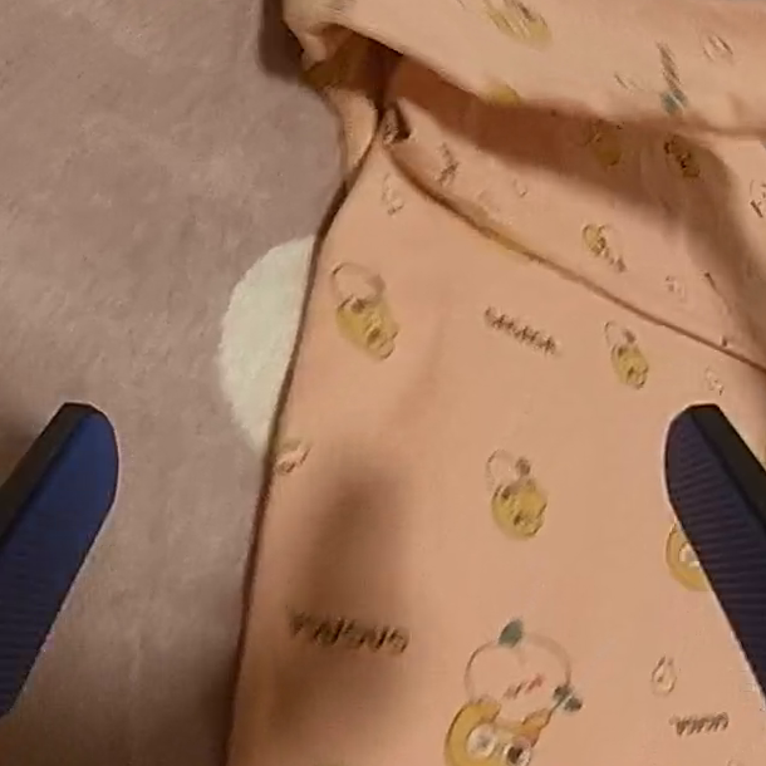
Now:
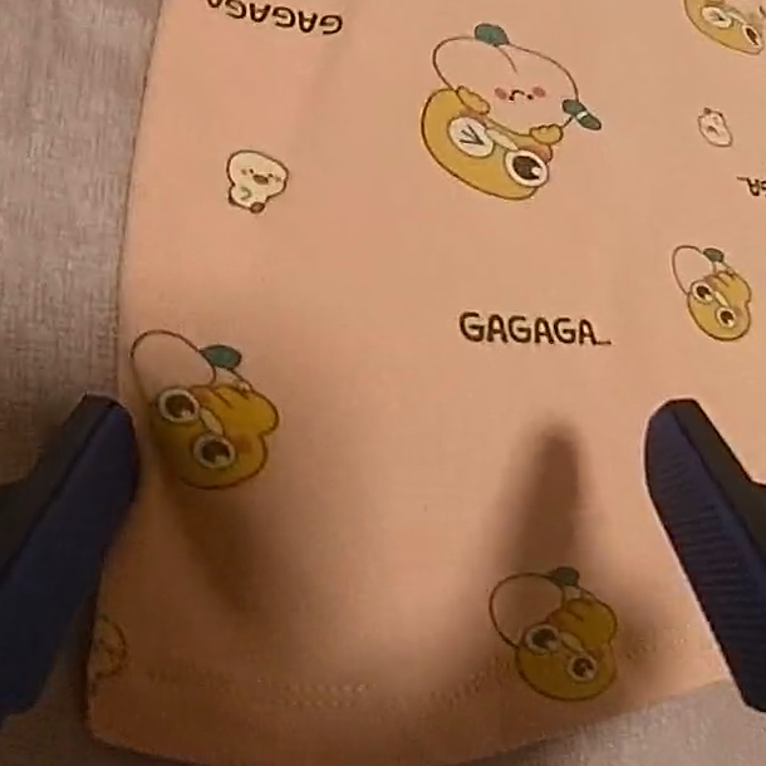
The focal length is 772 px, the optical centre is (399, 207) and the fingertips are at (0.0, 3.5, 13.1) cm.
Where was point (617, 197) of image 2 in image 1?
[575, 764]
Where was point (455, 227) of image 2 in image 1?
out of view
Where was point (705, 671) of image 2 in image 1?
out of view
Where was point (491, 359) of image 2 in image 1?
out of view
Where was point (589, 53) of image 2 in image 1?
[582, 625]
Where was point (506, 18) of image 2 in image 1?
[526, 607]
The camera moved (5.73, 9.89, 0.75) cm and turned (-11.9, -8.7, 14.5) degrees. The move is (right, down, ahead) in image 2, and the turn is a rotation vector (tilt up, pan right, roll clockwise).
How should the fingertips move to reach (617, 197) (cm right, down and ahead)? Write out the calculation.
Same point in image 1: (575, 764)
Lens distortion: too large to triangulate
Depth ≈ 17.3 cm
Right of the camera = (x - centre x) * depth / focal length = (617 - 399) * 17.3 / 772 = 4.9 cm
Down from the camera = (y - centre y) * depth / focal length = (197 - 207) * 17.3 / 772 = -0.2 cm
Offset = (right, down, depth) - fingertips = (4.9, -0.2, 17.3) - (0.0, 3.5, 13.1) = (4.9, -3.7, 4.2) cm
Is that point where the fingertips would close? no
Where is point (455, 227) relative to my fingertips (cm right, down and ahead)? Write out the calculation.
Same point in image 1: out of view, so can't triangulate
Depth ≈ 15.2 cm
Right of the camera = (x - centre x) * depth / focal length = (455 - 399) * 15.2 / 772 = 1.1 cm
Down from the camera = (y - centre y) * depth / focal length = (227 - 207) * 15.2 / 772 = 0.4 cm
Offset = (right, down, depth) - fingertips = (1.1, 0.4, 15.2) - (0.0, 3.5, 13.1) = (1.1, -3.1, 2.1) cm
Is that point where the fingertips would close? no
